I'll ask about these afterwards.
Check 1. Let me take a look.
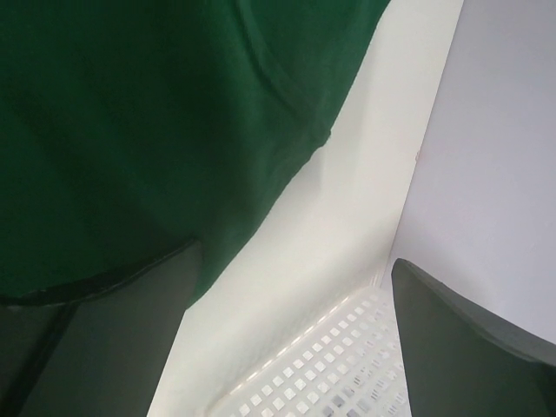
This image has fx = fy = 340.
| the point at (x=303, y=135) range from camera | 153 millimeters |
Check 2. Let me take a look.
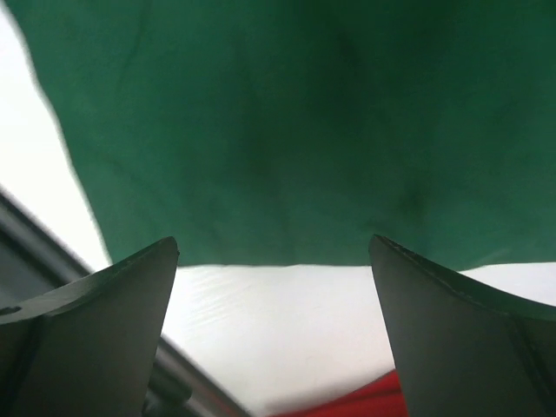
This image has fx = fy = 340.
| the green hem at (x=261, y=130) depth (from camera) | 169 millimeters |
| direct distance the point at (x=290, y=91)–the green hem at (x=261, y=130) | 24 millimeters |
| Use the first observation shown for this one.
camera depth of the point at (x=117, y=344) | 85 millimeters |
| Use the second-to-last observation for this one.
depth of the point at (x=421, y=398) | 111 millimeters |
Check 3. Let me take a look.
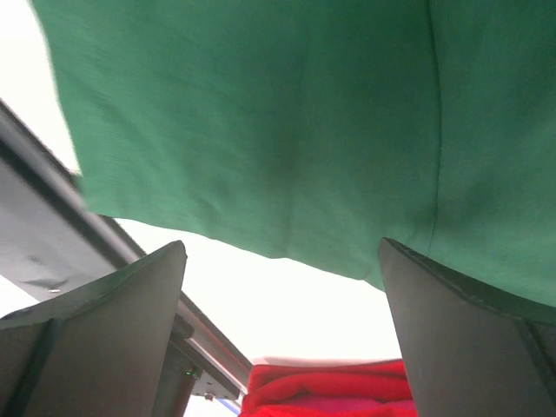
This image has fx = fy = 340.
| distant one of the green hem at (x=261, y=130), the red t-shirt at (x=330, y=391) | The red t-shirt |
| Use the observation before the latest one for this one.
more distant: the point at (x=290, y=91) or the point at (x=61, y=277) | The point at (x=61, y=277) |
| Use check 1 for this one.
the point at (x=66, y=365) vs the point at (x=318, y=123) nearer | The point at (x=66, y=365) |
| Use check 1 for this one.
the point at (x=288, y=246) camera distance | 214 millimeters |
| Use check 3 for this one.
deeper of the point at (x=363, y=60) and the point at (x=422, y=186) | The point at (x=422, y=186) |
